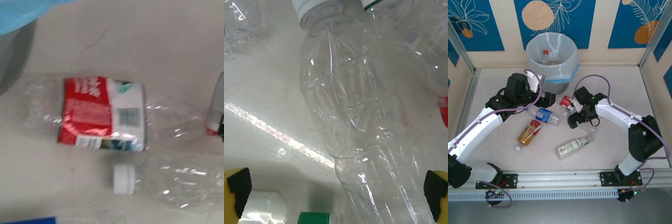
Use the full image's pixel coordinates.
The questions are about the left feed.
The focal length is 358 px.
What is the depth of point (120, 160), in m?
0.390
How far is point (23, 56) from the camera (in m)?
0.420
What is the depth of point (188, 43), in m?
0.503
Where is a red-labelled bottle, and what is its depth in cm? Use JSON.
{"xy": [101, 115], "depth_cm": 36.5}
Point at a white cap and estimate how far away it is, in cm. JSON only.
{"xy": [123, 179], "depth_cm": 34.7}
